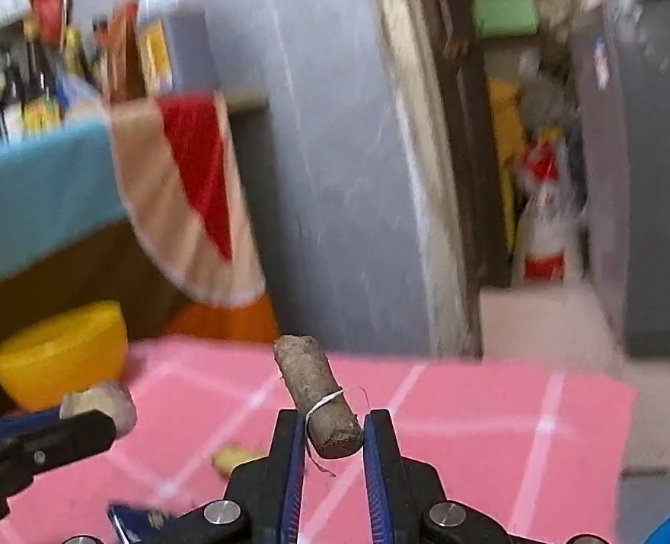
<question>What's the z-distance of the point at (474,80) from the camera?</question>
<answer>roughly 1312 millimeters</answer>
<question>What's the z-distance of the point at (499,194) from the camera?</question>
<answer>roughly 1427 millimeters</answer>
<question>What's the z-distance of the point at (20,485) from the camera?</question>
<answer>roughly 123 millimeters</answer>
<question>What's the z-distance of the point at (348,146) from the camera?</question>
<answer>roughly 694 millimeters</answer>
